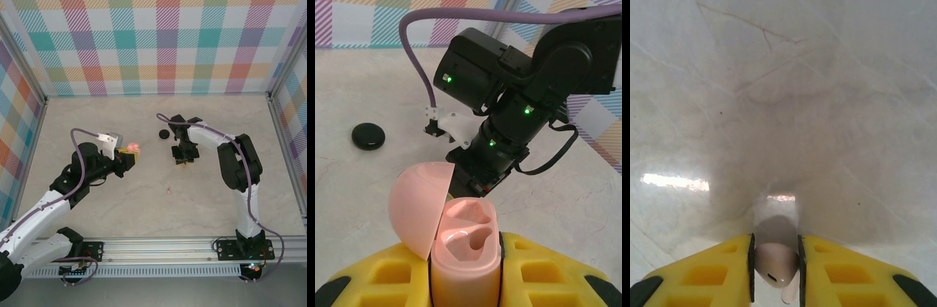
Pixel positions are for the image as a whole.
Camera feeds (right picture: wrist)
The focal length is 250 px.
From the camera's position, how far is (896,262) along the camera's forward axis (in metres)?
0.100

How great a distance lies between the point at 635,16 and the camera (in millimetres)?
63

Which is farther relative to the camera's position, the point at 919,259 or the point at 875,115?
the point at 919,259

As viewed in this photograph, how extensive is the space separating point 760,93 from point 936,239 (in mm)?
83

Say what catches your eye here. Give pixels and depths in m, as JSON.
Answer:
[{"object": "pale pink earbud", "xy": [775, 261], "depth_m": 0.086}]

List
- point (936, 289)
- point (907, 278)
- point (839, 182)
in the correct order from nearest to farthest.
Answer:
1. point (907, 278)
2. point (839, 182)
3. point (936, 289)

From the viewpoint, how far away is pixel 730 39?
0.066 metres

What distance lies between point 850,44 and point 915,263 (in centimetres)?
8.6

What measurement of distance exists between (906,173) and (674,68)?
7.8 centimetres

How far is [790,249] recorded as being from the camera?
0.092 metres

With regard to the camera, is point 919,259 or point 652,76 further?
point 919,259

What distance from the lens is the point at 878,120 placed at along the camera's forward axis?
0.248 feet

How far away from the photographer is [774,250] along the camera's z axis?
0.290 feet

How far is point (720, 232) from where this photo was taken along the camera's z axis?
0.307ft

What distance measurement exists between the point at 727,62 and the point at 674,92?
0.018 meters

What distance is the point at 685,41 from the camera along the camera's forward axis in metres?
0.066

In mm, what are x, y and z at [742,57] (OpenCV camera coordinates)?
(-11, -26, 68)

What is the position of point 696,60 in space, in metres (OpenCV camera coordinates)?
(-0.024, -0.026, 0.068)
